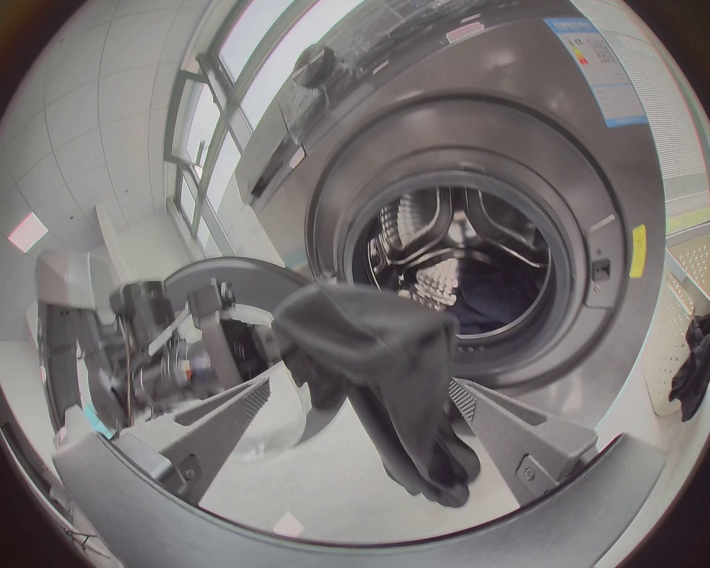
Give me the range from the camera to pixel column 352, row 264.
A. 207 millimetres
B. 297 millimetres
B
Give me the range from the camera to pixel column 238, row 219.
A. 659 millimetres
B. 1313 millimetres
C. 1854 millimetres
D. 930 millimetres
C
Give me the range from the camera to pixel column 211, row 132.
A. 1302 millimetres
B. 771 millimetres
A
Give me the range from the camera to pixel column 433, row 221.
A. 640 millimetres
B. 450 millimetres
B
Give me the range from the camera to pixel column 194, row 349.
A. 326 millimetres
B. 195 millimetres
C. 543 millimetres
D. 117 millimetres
D
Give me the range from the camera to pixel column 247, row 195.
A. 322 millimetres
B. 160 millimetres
A
